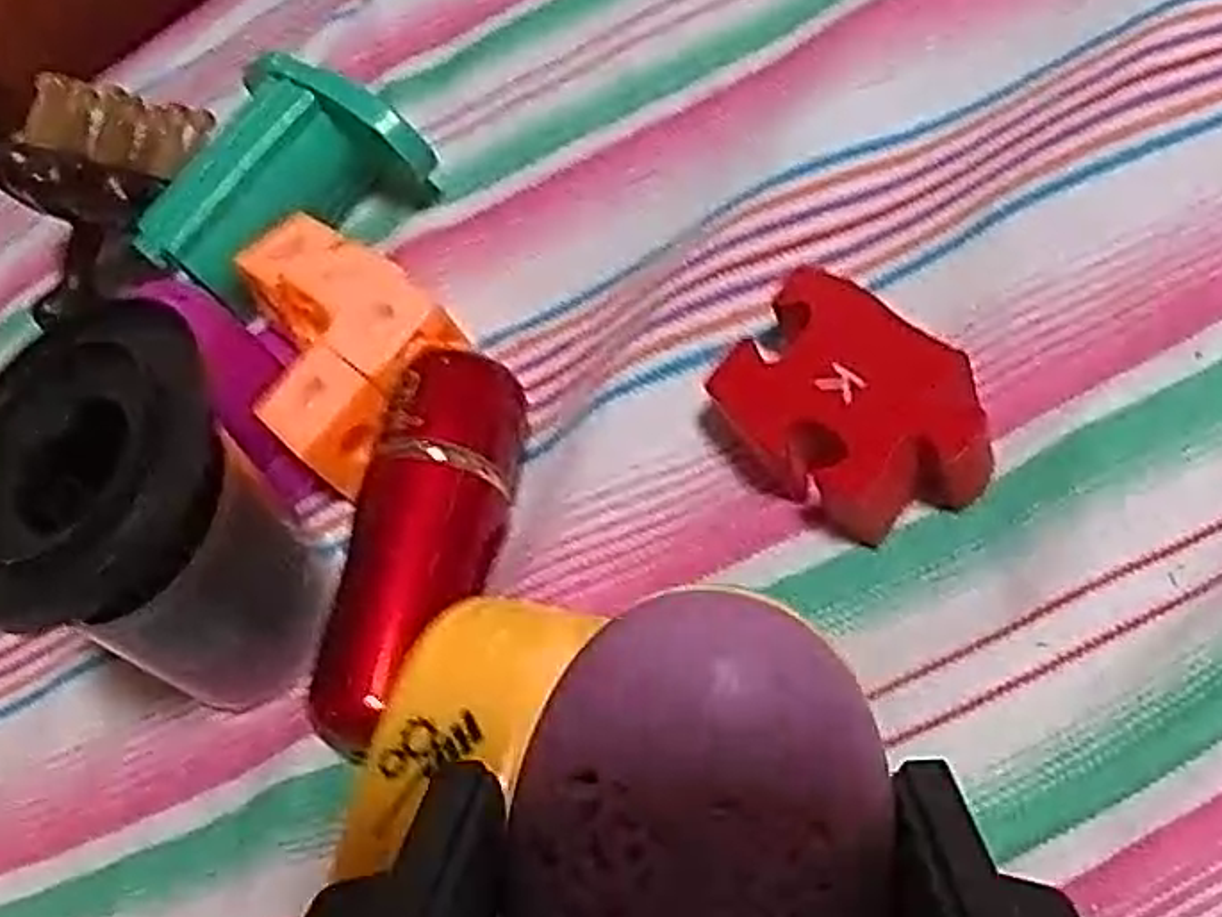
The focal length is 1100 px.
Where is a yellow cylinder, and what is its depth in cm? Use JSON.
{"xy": [462, 696], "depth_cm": 14.9}
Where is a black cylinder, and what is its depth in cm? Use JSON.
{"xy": [90, 498], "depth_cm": 15.3}
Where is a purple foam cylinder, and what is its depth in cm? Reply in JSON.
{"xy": [694, 875], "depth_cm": 10.1}
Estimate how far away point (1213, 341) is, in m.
0.168
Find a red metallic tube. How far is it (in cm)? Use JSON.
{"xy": [429, 536], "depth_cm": 17.6}
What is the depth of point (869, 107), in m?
0.215
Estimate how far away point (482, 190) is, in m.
0.243
